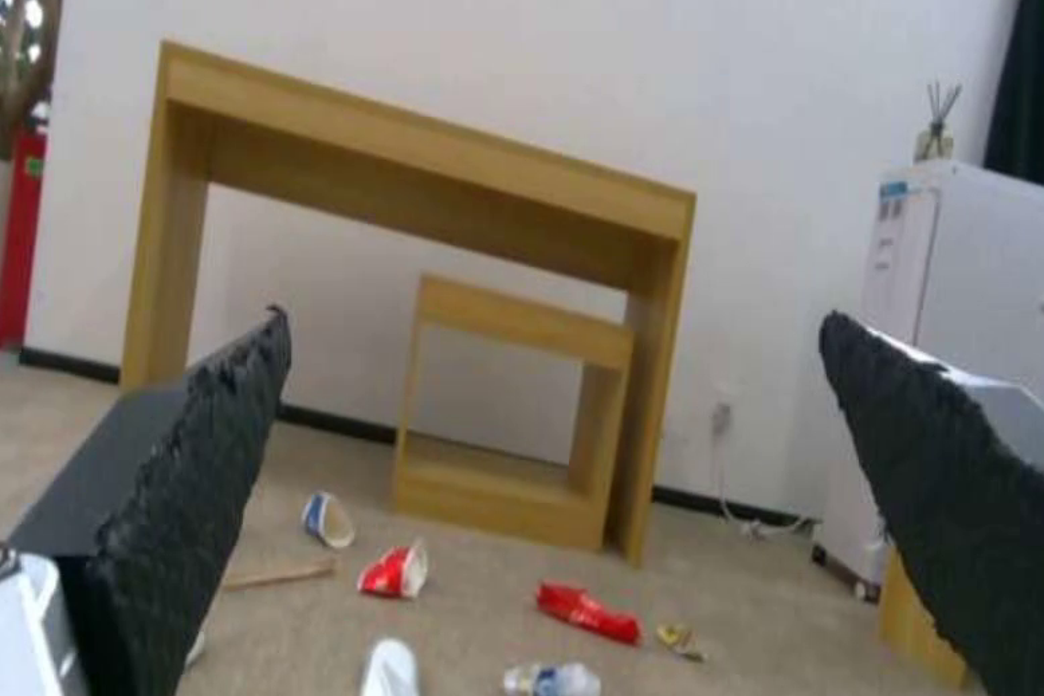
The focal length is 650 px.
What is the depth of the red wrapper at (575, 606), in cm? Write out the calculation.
Physical size ≈ 21.0 cm
Edges: (538, 591), (639, 632)
Size in the image = sqrt((639 - 538)^2 + (632 - 591)^2) = 109 px
Distance = focal length * physical size / size in the image = 650 * 21.0 / 109 = 125.2 cm
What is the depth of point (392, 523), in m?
1.595
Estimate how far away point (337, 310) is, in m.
2.191
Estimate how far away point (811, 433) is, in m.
2.446
